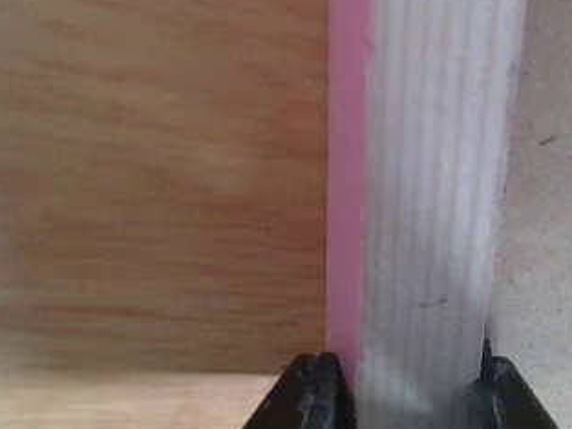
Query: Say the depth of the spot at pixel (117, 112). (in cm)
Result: About 8.4 cm.
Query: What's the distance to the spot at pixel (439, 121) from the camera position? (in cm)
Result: About 6.8 cm.
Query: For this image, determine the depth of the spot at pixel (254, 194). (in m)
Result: About 0.091 m.
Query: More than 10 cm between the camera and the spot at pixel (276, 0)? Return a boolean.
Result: False
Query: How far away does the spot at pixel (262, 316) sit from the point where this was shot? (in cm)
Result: About 10.0 cm.
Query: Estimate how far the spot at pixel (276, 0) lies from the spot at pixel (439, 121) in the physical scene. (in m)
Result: About 0.025 m.
